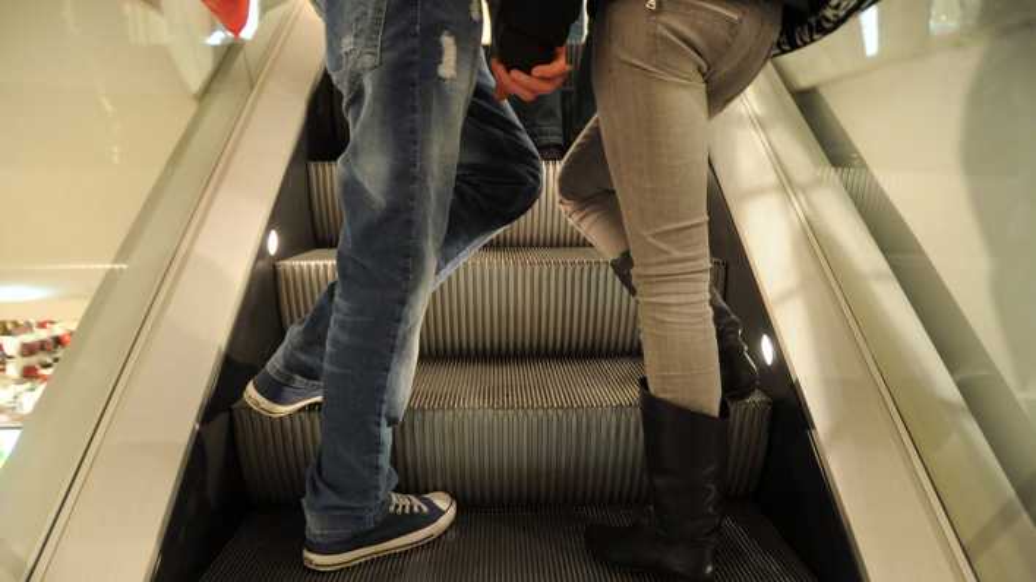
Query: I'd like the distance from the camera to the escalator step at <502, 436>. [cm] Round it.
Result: I'd say 130 centimetres.
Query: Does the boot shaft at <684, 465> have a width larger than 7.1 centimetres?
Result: yes
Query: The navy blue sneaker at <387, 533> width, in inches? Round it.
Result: Around 4 inches across.
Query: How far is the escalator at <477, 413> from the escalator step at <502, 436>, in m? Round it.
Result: Straight line: 0.07 metres.
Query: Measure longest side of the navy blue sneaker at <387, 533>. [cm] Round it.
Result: Around 28 centimetres long.
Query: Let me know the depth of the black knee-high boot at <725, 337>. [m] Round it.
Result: Looks like 1.27 metres.
